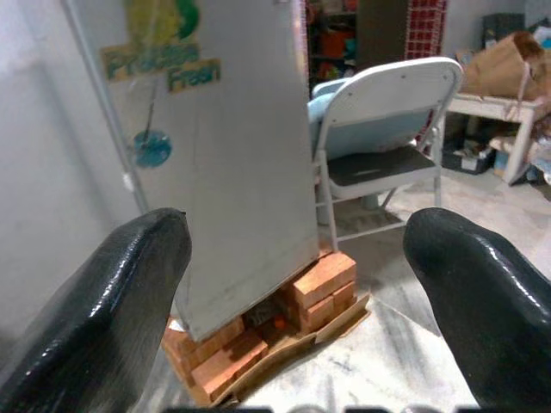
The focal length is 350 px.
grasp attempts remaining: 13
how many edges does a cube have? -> 12 edges
Given 210 cm, is point (56, 148) nearer the camera than that? -> Yes.
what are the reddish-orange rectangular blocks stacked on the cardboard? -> They look like bricks.
distance from camera to the yellow-green sticker at (164, 64)? Use a full sentence. -> From the lens, the yellow-green sticker at (164, 64) is about 60.0 cm away.
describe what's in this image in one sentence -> Two black gripper fingers frame a cluttered room with a tilted-looking grey panel bearing a sticker, bricks on cardboard at its base, and a white folding chair behind it.
How much distance separates the camera from point (59, 30)? Use a full sentence. -> From where the picture was taken, point (59, 30) is about 54.9 cm away.
Which is farther out, point (294, 327) or point (482, 231)? Use a full sentence. -> Measured from the camera, the farther of point (294, 327) and point (482, 231) is point (294, 327).
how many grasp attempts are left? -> There are 13 grasp attempts left.
